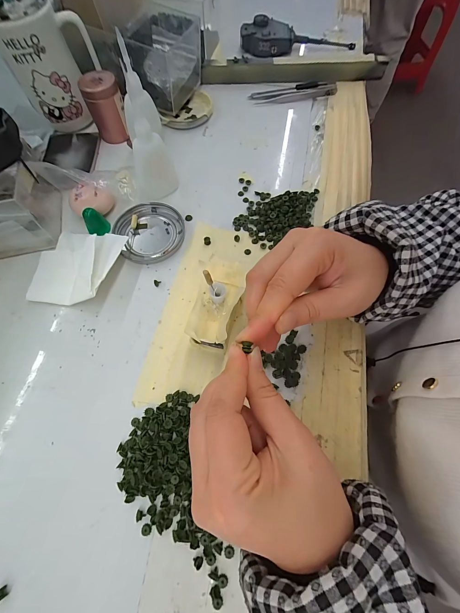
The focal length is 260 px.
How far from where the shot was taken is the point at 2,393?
236 millimetres

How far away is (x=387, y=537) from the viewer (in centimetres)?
12.3

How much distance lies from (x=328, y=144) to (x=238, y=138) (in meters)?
0.120

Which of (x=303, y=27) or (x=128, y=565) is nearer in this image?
(x=128, y=565)

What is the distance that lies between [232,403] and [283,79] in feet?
1.621

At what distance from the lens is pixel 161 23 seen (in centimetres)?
35.2

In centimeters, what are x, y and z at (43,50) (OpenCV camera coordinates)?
(-21.0, -28.7, 29.4)

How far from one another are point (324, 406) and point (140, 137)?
1.021ft

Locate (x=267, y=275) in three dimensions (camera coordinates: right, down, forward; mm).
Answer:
(24, -20, 174)

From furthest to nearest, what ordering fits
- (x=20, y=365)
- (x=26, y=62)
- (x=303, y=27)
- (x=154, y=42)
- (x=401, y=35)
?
(x=401, y=35), (x=303, y=27), (x=154, y=42), (x=26, y=62), (x=20, y=365)

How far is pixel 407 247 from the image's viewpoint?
185mm

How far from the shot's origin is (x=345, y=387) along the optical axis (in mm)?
235

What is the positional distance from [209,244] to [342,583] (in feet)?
0.888

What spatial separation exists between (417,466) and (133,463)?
0.208 m

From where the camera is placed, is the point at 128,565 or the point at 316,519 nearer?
the point at 316,519

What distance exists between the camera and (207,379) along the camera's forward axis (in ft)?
0.786

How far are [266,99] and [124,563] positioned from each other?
552mm

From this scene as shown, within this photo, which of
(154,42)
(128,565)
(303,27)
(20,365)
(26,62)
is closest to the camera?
(128,565)

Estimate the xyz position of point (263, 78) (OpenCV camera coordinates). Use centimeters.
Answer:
(5.1, -35.3, 41.1)

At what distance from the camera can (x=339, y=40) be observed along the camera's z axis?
0.465 metres

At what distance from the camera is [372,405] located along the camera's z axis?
292 mm

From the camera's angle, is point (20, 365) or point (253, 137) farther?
point (253, 137)

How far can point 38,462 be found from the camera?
0.214 m
